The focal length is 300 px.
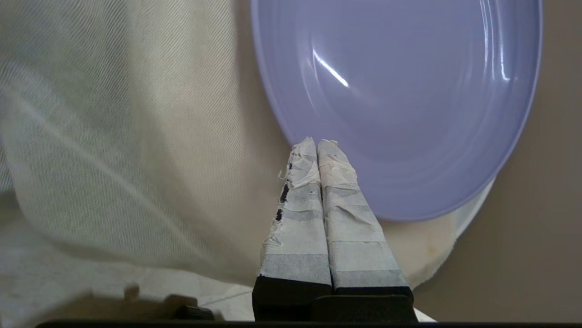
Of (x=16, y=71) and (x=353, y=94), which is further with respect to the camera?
(x=353, y=94)

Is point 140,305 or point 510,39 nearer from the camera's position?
point 510,39

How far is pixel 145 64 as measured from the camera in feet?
0.337

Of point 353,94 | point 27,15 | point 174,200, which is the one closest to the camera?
point 27,15

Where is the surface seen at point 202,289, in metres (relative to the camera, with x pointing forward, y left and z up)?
(0.624, 0.191, -0.257)

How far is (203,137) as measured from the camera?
0.118 meters

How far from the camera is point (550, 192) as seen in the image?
0.618 feet

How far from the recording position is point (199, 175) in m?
0.119

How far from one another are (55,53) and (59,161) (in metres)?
0.038

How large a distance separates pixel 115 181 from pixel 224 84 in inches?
2.23

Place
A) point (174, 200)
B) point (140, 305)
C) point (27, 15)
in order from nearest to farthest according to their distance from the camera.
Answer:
point (27, 15)
point (174, 200)
point (140, 305)

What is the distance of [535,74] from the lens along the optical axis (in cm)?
19.5

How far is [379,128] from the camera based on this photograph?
18.2cm

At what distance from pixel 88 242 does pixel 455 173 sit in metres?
0.208

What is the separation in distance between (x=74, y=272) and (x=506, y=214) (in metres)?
0.630

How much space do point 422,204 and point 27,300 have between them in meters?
0.630

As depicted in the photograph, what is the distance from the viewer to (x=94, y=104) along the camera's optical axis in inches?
3.96

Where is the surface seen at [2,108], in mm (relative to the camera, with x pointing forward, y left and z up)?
(95, 94, 19)

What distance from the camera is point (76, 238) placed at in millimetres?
121

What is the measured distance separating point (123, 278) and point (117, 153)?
0.553m

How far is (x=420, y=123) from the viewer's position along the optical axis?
19.2cm

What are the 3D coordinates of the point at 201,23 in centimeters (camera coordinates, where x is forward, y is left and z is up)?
(11.1, 3.4, 5.5)

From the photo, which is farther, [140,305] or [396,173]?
[140,305]
